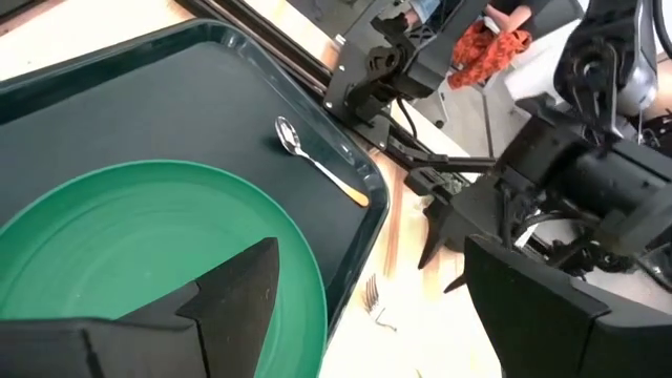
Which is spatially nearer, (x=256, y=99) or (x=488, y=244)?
(x=488, y=244)

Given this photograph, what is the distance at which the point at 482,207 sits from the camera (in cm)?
31.3

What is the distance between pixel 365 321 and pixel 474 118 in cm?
326.1

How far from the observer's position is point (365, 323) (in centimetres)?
40.5

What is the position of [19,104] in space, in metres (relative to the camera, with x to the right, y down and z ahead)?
(-0.260, -0.072, 0.273)

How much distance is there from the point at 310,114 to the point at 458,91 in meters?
3.200

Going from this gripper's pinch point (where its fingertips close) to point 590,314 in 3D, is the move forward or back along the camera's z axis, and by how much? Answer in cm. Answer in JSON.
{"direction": "back", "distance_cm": 5.1}

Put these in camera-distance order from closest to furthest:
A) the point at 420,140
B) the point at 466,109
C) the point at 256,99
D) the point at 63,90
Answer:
the point at 63,90, the point at 256,99, the point at 420,140, the point at 466,109

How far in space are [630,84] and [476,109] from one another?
342.4 cm

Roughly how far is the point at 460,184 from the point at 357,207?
0.687 feet

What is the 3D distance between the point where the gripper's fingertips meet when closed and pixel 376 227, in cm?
35.3

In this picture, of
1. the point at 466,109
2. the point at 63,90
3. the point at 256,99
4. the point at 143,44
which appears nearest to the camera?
the point at 63,90

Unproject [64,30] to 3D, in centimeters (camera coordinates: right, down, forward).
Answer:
(-27.3, -16.1, 33.5)

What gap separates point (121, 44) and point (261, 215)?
0.745 feet

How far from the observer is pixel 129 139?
0.327 metres

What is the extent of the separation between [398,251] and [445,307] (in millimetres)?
112

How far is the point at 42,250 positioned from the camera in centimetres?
23.2

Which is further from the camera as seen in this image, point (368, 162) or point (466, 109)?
point (466, 109)

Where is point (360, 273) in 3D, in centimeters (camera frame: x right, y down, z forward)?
(2.6, 9.6, 40.3)

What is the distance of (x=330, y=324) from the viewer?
0.349 m

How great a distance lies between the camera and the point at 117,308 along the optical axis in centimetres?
25.7

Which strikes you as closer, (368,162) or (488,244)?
(488,244)

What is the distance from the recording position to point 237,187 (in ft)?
1.102

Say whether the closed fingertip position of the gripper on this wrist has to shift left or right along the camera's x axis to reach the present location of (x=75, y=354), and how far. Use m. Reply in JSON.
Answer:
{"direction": "left", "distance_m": 0.039}

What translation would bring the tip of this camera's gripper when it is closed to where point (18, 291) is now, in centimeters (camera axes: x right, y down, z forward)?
(-21.7, 4.5, 10.8)

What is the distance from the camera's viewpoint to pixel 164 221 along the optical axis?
30.0cm

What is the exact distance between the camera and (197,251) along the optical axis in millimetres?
312
